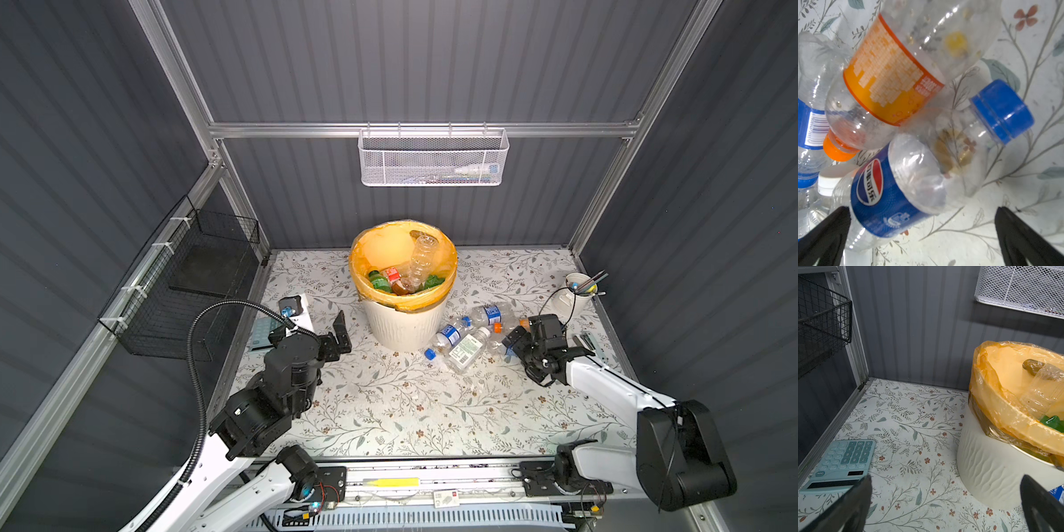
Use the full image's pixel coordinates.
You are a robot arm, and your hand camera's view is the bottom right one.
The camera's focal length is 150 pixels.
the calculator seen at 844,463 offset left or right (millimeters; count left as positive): +250
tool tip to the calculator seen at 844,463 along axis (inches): 8.3
